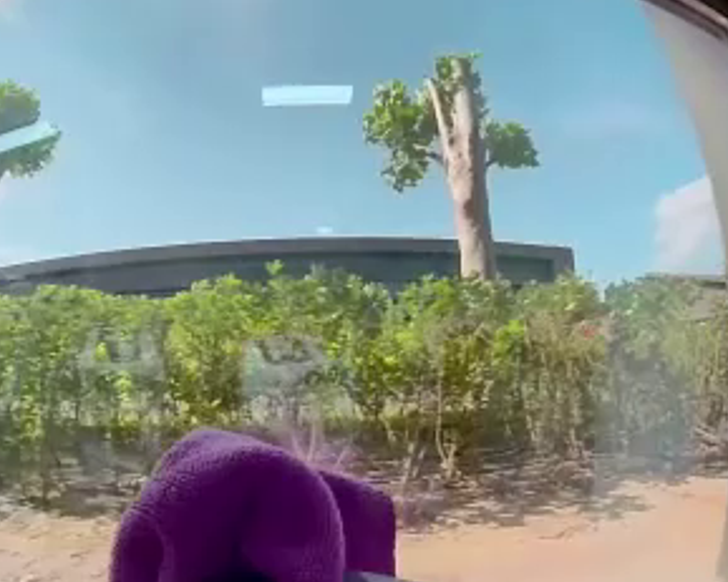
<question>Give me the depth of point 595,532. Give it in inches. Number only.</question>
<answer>29.4</answer>
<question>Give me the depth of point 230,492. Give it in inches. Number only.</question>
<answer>3.3</answer>
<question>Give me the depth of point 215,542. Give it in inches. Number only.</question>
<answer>3.0</answer>
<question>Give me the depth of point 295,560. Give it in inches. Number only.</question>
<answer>3.1</answer>
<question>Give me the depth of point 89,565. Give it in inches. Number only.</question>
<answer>21.4</answer>
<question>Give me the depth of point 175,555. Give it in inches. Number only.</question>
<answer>2.7</answer>
